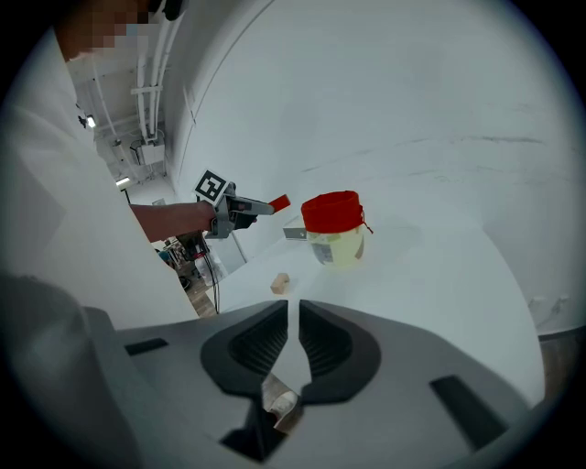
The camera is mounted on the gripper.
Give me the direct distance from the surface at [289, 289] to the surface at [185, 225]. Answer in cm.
about 31.4 cm
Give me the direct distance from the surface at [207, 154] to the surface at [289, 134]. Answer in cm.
about 111.7 cm
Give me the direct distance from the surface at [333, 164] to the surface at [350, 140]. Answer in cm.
about 11.5 cm
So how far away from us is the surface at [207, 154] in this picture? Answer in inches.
about 46.4 in
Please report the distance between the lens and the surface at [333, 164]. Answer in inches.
about 20.6 in
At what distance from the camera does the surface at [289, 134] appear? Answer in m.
about 0.574 m
